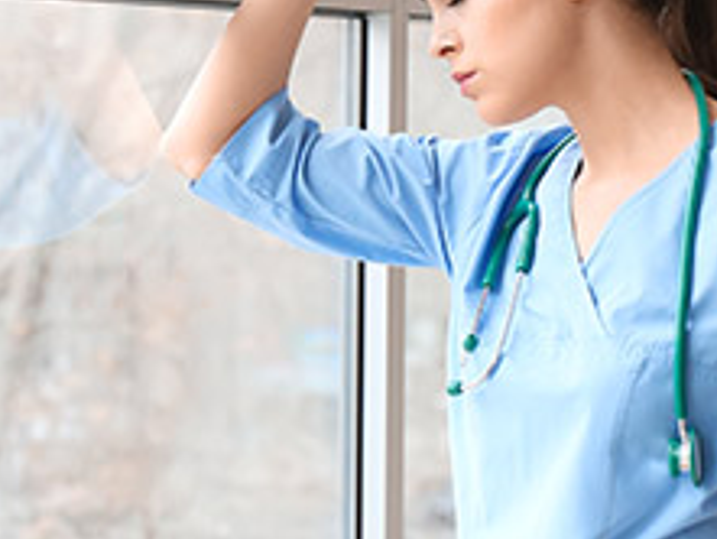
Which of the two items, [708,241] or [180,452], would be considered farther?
[180,452]

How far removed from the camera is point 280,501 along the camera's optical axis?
1721 mm

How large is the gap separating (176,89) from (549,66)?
13.6 inches

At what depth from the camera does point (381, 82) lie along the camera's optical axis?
5.91 ft

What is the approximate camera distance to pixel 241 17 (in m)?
1.41

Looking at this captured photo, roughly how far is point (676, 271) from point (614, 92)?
0.42 ft

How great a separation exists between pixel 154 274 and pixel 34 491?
0.22 m

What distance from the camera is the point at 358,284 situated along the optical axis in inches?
72.0

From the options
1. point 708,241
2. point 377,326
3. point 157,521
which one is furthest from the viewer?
point 377,326

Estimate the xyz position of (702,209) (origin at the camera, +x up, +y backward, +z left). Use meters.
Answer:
(0.04, -1.28, -0.21)

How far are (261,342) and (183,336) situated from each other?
0.47 feet

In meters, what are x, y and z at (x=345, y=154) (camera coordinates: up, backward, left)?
(0.08, -1.45, 0.01)

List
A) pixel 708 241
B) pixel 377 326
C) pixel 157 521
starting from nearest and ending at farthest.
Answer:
pixel 708 241
pixel 157 521
pixel 377 326

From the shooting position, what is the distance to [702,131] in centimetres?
130

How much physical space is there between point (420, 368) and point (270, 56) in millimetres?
711

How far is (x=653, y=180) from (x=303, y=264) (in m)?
0.50

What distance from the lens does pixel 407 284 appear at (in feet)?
6.33

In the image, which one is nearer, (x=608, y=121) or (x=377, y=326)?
(x=608, y=121)

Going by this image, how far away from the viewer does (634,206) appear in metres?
1.31

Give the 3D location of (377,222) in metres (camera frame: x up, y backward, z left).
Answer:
(0.03, -1.46, -0.01)

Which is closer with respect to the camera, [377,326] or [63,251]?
[63,251]

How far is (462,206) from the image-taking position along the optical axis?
145 cm

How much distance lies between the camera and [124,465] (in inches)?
58.4
